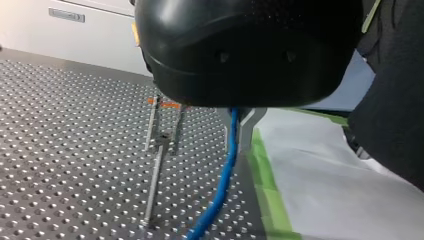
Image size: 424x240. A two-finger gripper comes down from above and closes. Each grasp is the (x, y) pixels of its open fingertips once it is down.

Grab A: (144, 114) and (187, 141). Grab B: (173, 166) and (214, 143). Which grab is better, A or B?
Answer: A

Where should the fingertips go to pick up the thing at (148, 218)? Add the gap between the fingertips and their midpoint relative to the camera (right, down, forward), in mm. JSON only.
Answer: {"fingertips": [[134, 116], [196, 139]], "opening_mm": 67, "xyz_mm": [-50, -2, 301]}

